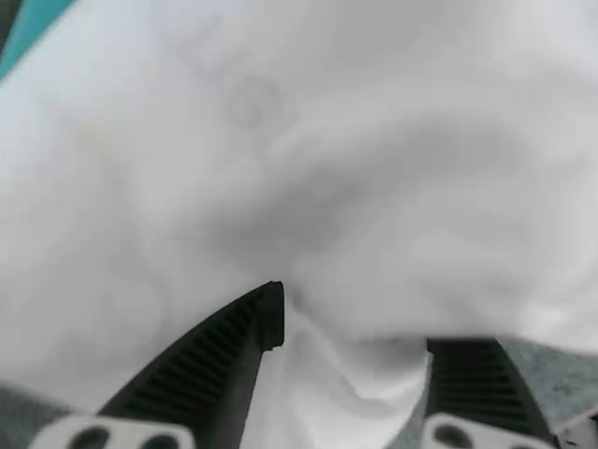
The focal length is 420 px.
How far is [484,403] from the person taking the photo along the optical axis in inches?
3.26

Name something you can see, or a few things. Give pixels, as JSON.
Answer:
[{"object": "white shirt", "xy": [307, 160]}]

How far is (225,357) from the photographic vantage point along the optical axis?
0.098 metres

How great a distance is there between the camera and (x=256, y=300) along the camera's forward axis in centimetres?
11.9

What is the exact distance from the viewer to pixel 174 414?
0.083 meters

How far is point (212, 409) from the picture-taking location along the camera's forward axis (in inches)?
3.39

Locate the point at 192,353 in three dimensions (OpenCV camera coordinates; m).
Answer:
(-0.027, 0.029, 0.097)

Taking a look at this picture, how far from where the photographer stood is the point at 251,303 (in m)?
0.116

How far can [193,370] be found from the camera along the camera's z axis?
3.67 inches

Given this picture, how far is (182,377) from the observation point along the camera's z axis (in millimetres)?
91

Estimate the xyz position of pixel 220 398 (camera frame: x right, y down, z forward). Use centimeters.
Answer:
(-1.8, 3.7, 8.9)
